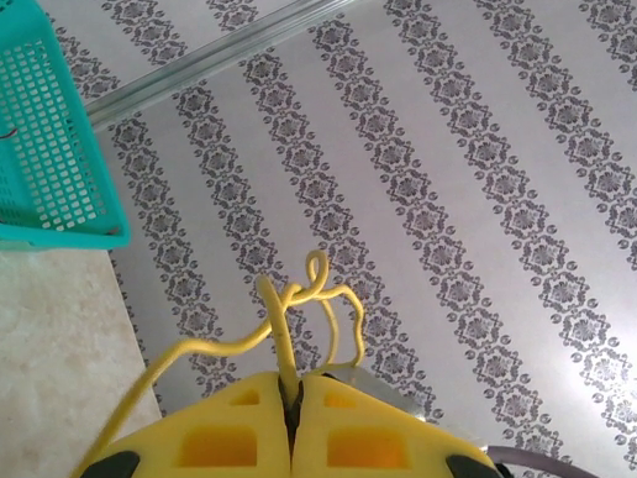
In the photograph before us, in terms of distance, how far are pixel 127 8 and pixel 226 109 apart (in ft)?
0.742

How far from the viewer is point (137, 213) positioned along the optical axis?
32.64 inches

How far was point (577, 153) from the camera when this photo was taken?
2.486ft

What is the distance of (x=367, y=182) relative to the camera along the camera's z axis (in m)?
0.791

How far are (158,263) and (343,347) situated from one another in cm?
33.8

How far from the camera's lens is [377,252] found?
77.4 centimetres

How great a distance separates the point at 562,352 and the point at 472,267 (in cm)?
17.2

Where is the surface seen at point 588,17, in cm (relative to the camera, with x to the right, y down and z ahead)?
(42.9, -35.2, 78.3)

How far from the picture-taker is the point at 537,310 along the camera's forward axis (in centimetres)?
73.5

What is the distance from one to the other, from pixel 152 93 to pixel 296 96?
0.259 meters

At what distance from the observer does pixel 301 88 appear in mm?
826

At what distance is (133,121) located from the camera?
2.805ft

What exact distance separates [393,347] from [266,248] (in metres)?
0.252

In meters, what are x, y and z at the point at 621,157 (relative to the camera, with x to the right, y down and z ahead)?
(0.455, -0.123, 0.750)

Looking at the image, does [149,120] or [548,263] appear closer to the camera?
[548,263]

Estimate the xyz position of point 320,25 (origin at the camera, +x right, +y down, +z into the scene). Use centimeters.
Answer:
(0.3, -37.3, 83.7)

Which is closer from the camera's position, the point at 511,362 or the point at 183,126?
the point at 511,362

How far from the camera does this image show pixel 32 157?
580mm

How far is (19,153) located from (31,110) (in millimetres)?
58

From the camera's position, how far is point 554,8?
0.791 metres

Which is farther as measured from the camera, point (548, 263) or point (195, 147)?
point (195, 147)
